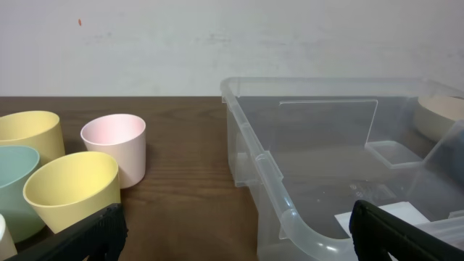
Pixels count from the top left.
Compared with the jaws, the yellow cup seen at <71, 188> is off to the left.
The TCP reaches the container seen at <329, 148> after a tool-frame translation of 17.8 cm right, 14.9 cm down and 30.9 cm forward.
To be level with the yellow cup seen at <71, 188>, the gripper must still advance 13.4 cm.
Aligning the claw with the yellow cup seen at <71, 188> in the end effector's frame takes 18.1 cm left and 9.9 cm down.
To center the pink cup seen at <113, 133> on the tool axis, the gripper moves 17.2 cm left and 7.9 cm down.
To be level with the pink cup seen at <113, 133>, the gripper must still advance 22.9 cm.
